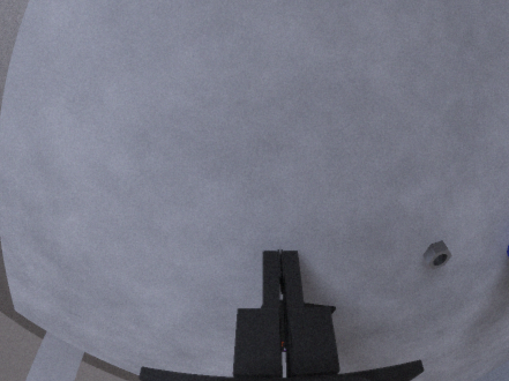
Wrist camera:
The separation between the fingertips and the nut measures 9.5 centimetres.
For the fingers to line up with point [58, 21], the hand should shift 9.8 centimetres to the left.
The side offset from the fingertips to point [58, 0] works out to 9.8 centimetres to the left.
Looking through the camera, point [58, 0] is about 6.6 centimetres away.
